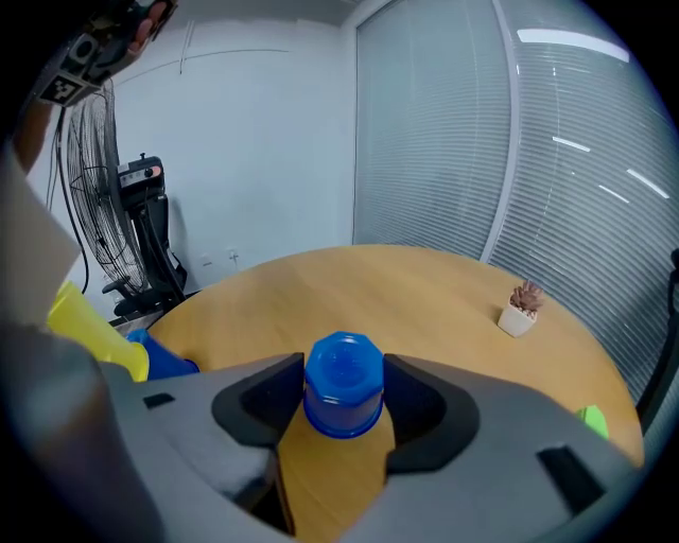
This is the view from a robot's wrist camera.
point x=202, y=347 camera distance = 6.2 in.
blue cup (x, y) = x=345, y=385
